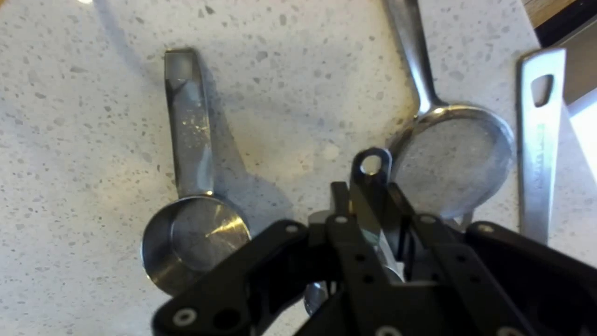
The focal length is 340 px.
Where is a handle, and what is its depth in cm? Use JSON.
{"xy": [183, 78], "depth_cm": 16.1}
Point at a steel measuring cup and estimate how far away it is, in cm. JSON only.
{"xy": [196, 232], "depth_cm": 20.2}
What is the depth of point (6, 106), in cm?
17.0
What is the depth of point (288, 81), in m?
0.171
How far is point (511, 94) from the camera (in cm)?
17.8
